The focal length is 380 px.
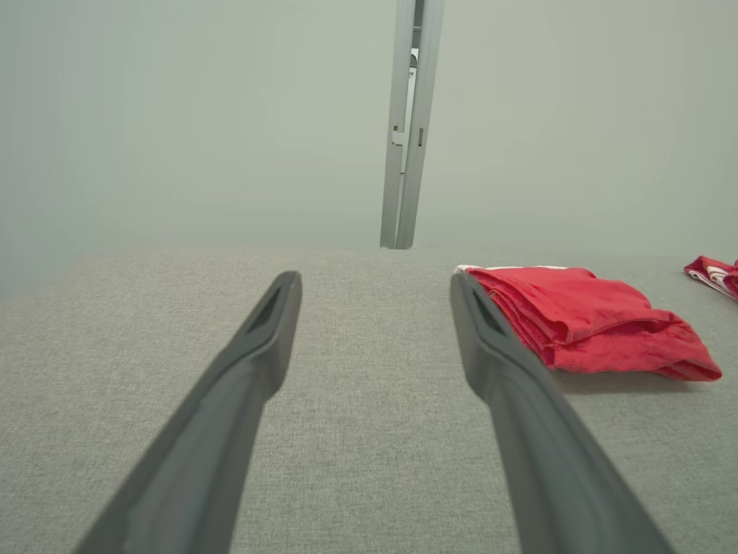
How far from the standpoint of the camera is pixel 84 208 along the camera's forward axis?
762mm

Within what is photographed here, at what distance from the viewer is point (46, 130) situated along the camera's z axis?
2.235ft

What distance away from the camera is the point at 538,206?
0.856m

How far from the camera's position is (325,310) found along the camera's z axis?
1.223 ft

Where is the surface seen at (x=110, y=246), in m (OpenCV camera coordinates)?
(-0.572, -0.067, 0.805)

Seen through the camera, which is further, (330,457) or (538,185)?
(538,185)

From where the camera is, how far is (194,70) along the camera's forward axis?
660mm

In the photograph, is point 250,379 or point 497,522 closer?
point 250,379

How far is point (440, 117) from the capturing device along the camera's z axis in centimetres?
74.2

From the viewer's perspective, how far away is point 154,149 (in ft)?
2.363

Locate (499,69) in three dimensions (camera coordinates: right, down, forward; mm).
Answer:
(253, -403, 708)

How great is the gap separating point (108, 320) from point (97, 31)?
587 mm

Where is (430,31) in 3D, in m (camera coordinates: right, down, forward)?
(0.115, -0.453, 0.670)

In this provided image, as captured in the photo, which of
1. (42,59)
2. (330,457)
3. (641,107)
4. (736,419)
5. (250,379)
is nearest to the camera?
(250,379)

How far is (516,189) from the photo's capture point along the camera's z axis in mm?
831

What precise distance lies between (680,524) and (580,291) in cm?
17.5

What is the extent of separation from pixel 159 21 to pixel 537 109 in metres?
0.731

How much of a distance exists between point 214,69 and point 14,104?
38.7 cm

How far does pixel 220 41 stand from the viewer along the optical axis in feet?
2.104

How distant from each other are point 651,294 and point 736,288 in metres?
0.112

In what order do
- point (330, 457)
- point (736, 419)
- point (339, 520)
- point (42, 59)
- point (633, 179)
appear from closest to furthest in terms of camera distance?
point (339, 520), point (330, 457), point (736, 419), point (42, 59), point (633, 179)

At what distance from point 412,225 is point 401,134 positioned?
20.1 centimetres
